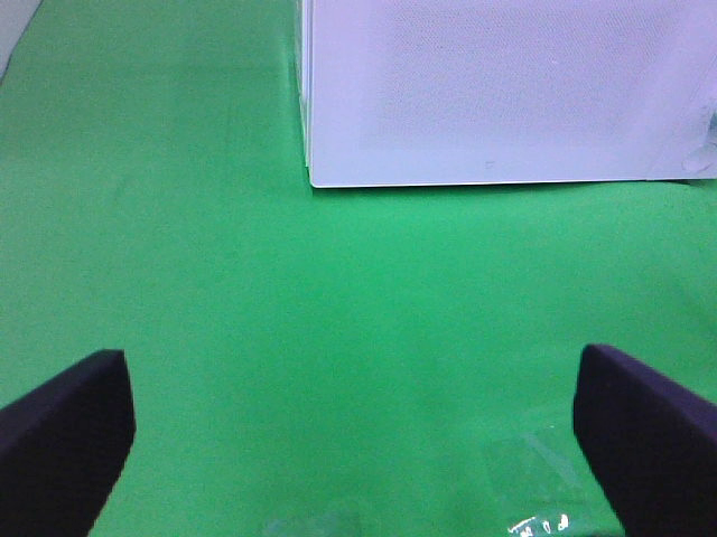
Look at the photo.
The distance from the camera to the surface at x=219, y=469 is 36.9 centimetres.
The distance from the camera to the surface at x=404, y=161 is 52.6 centimetres.
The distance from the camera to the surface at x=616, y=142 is 54.7 centimetres.
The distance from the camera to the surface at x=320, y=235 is 51.7 centimetres.
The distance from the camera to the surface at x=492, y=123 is 50.7 centimetres.
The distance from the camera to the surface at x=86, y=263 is 48.1 centimetres.
